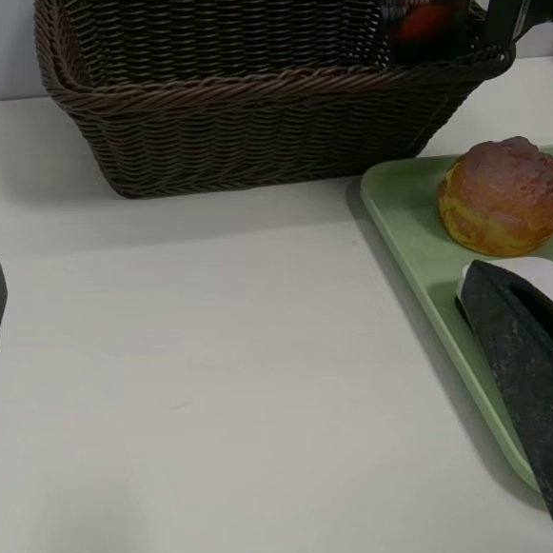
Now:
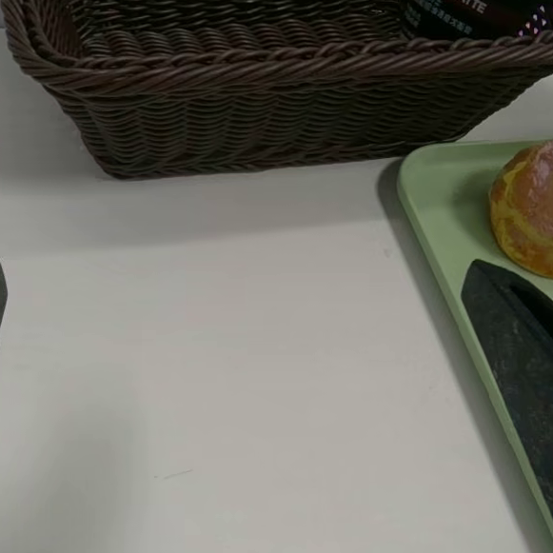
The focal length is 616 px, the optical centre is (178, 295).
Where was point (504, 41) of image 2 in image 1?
[425, 64]
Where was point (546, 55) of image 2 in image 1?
[461, 73]
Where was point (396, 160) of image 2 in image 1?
[360, 175]
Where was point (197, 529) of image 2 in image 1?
[196, 445]
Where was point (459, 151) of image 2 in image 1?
[412, 165]
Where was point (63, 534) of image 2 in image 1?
[84, 451]
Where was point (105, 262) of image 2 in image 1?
[119, 257]
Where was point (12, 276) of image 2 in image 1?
[43, 270]
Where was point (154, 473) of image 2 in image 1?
[160, 406]
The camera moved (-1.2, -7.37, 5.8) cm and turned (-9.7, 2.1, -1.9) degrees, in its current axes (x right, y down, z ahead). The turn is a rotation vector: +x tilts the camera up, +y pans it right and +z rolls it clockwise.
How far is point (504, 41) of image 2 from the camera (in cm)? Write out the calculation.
Match in image 1: (425, 64)
Lens distortion: small
With the camera's turn undone = (425, 64) rotated by (9.7, -2.1, 1.9) degrees = (428, -51)
Shift in y = -51 - 41 = -92 px
Pixels from centre = -51 - 295 = -346 px
Depth = (focal length · move down - pixels from centre · move ahead) / shift = (616 · (-7.37) - (-346) · 5.8) / (-92) = (-4539.92 - (-2006.8)) / (-92) = -2533.12 / (-92) = 27.5 cm
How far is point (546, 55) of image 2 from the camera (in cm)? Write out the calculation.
Match in image 1: (461, 73)
Lens distortion: small
With the camera's turn undone = (461, 73) rotated by (9.7, -2.1, 1.9) degrees = (464, -39)
Shift in y = -39 - 55 = -94 px
Pixels from centre = -39 - 295 = -334 px
Depth = (focal length · move down - pixels from centre · move ahead) / shift = (616 · (-7.37) - (-334) · 5.8) / (-94) = (-4539.92 - (-1937.2)) / (-94) = -2602.72 / (-94) = 27.7 cm
